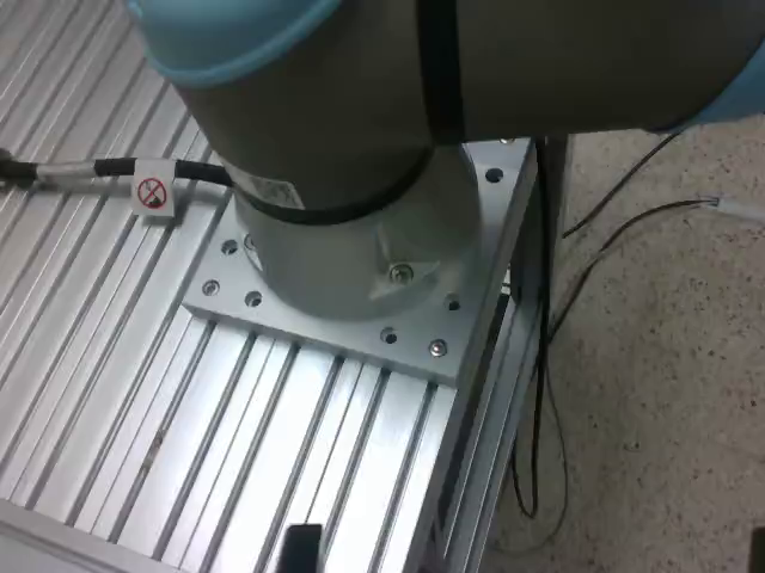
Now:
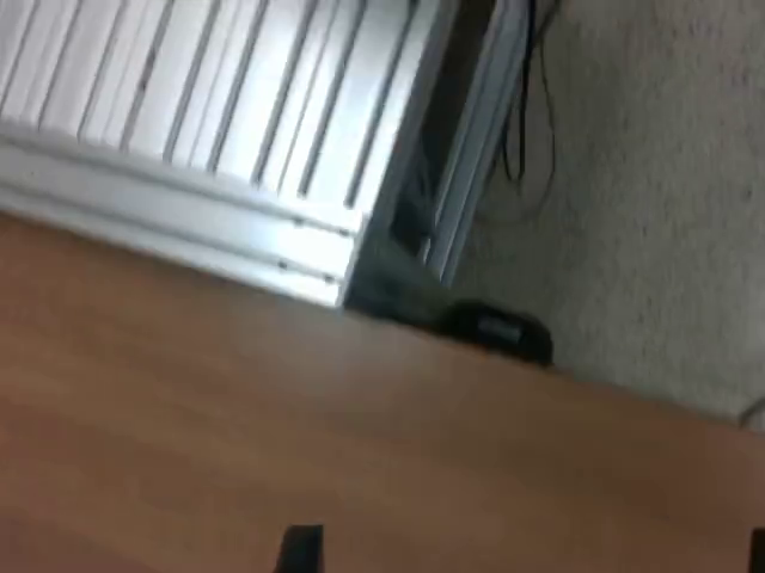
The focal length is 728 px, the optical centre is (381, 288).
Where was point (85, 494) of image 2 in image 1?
out of view
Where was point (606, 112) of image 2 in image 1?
[616, 434]
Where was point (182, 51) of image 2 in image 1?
[187, 443]
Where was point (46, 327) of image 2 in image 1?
out of view
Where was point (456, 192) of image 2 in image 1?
[465, 519]
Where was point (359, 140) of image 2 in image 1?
[366, 553]
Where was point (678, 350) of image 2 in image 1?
out of view
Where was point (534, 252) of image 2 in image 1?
out of view
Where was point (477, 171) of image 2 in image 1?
[487, 496]
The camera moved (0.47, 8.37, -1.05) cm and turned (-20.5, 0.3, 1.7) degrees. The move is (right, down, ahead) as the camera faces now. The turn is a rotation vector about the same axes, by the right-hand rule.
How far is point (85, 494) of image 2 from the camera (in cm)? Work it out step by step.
Match in image 1: out of view, so can't triangulate
Depth by eye ≈ 51.3 cm
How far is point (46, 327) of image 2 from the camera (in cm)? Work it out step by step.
Match in image 1: out of view, so can't triangulate
Depth by eye ≈ 52.6 cm
